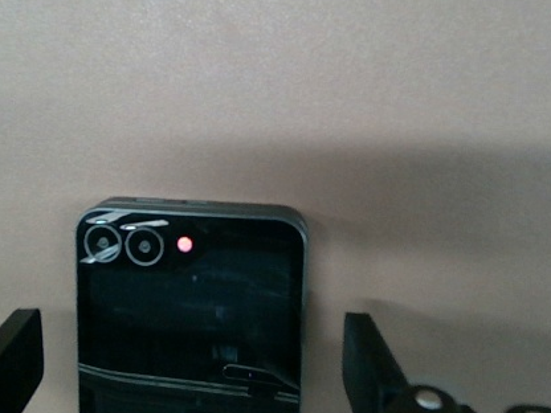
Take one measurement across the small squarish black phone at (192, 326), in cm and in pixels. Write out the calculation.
Physical size ~ 6.9 cm
Endpoints: (77, 326), (302, 326)
Apparent size = 302 - 77 = 225 px
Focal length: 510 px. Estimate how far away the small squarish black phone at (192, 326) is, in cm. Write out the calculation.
Distance from the camera = focal length * physical size / apparent size = 510 * 6.9 / 225 = 15.6 cm
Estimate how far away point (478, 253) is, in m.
0.15
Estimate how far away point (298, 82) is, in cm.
15.7
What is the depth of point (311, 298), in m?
0.16
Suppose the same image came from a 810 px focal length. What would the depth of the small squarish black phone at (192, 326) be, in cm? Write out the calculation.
Distance from the camera = focal length * physical size / apparent size = 810 * 6.9 / 225 = 24.8 cm
